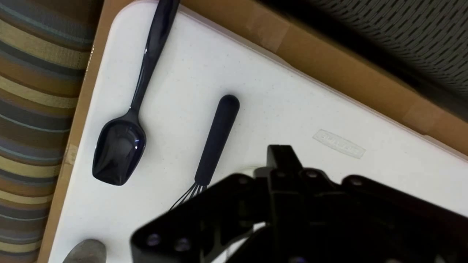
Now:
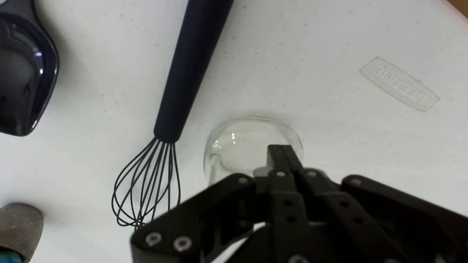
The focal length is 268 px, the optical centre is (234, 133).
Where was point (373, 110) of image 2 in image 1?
[327, 159]
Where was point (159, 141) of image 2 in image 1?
[197, 184]
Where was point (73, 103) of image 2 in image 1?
[146, 165]
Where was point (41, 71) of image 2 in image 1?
[136, 147]
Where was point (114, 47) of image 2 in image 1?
[174, 132]
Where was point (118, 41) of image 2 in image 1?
[177, 129]
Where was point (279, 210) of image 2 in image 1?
on the gripper
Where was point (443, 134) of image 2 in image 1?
[377, 172]
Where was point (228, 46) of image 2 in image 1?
[237, 128]
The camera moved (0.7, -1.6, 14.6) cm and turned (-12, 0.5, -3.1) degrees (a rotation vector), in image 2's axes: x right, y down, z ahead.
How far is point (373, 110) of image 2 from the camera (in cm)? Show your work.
Match in image 1: (327, 159)
Lens distortion: small
Without the rotation = (327, 159) rotated by (12, -0.5, 3.1) degrees = (324, 108)
Disparity in x = 324 - 373 = -49 px
Pixels from centre = 324 - 234 = 90 px
Depth = (focal length * move right - pixels from centre * move ahead) / disparity = (268 * 0.7 - 90 * 14.6) / (-49) = (187.6 - 1314) / (-49) = -1126.4 / (-49) = 23.0 cm
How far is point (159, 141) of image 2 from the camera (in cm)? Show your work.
Match in image 1: (197, 184)
Lens distortion: small
Without the rotation = (197, 184) rotated by (12, -0.5, 3.1) degrees = (194, 125)
Disparity in x = 194 - 159 = 35 px
Pixels from centre = 194 - 234 = -40 px
Depth = (focal length * move right - pixels from centre * move ahead) / disparity = (268 * 0.7 - (-40) * 14.6) / 35 = (187.6 - (-584)) / 35 = 771.6 / 35 = 22.0 cm
